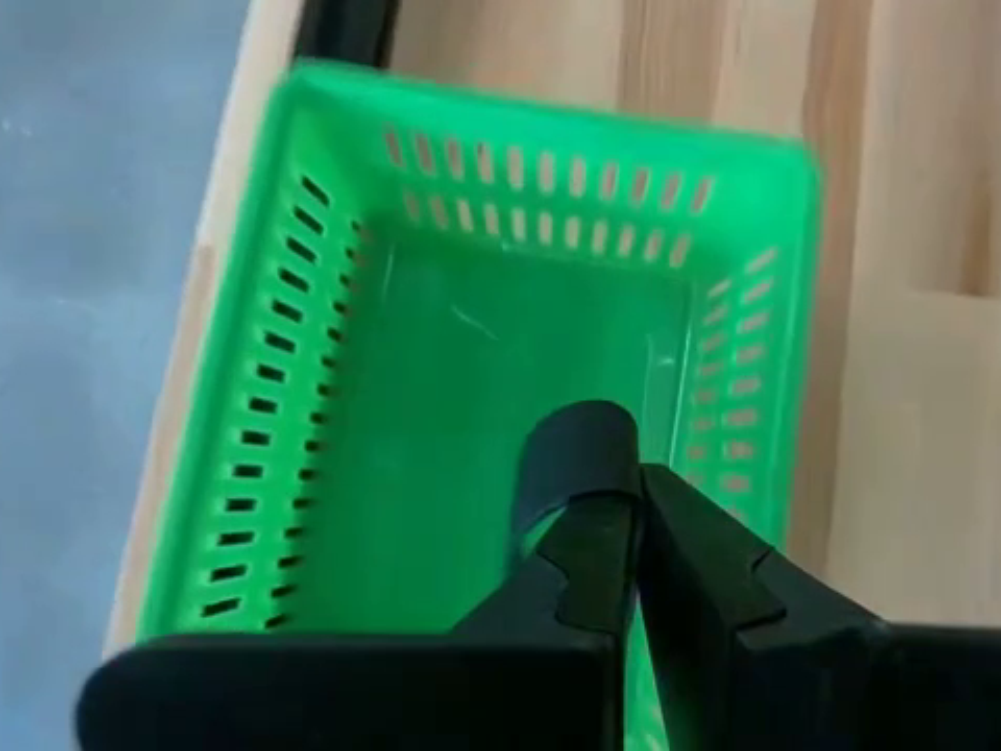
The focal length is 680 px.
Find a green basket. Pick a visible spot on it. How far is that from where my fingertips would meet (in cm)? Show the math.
Where the fingertips would meet: at (636, 499), depth ≈ 11.0 cm
Green basket: at (511, 259), depth ≈ 18.1 cm
Ahead = object depth − fingertip depth = 18.1 − 11.0 = 7.1 cm
Right of the fingertips ≈ -2.7 cm
Down from the fingertips ≈ -5.2 cm
Straight-line distance = √(ahead² + right² + down²) = √(7.1² + (-2.7)² + (-5.2)²) = 9.2 cm
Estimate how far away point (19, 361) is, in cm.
74.1
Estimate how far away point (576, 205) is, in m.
0.160
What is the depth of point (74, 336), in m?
0.745
